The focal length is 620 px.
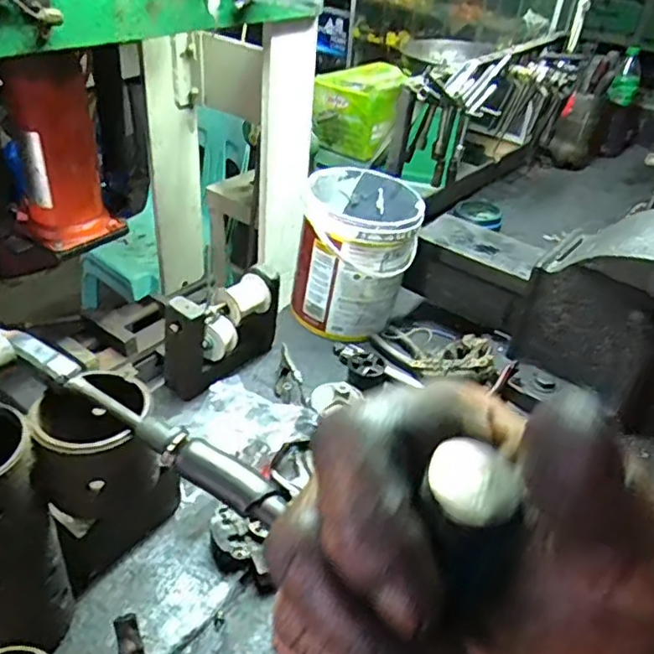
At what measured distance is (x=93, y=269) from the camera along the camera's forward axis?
5.902ft

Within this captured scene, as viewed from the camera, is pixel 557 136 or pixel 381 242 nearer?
pixel 381 242

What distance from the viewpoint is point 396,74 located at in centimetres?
164.8

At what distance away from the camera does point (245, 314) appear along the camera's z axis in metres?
0.84

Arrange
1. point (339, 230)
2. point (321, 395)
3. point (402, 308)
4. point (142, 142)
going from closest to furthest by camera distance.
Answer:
point (321, 395), point (339, 230), point (402, 308), point (142, 142)

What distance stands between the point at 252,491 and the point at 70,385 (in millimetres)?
167

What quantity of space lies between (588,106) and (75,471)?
4.774 feet

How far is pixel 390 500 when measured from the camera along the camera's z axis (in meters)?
0.13

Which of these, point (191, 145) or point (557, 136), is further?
point (557, 136)

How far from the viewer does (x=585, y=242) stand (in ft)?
2.71

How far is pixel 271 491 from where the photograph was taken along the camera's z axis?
16.26 inches

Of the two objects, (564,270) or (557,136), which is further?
(557,136)

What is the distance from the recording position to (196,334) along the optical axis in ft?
2.44

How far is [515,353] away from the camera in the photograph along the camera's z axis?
89.7cm

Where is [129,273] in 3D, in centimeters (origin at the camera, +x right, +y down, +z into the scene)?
(-54.8, -14.8, 171.7)

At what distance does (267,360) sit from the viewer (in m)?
0.88

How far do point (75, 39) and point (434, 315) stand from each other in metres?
0.64

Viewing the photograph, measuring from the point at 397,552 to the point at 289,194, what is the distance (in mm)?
920

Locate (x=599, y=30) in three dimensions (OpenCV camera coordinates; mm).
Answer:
(975, -1059, 2210)

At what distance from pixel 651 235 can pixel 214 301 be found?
1.792 ft

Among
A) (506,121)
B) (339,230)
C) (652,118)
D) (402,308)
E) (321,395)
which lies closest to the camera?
(321,395)

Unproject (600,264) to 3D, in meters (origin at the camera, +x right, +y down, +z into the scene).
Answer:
(0.323, -0.074, 0.729)

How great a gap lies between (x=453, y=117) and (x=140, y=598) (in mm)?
817
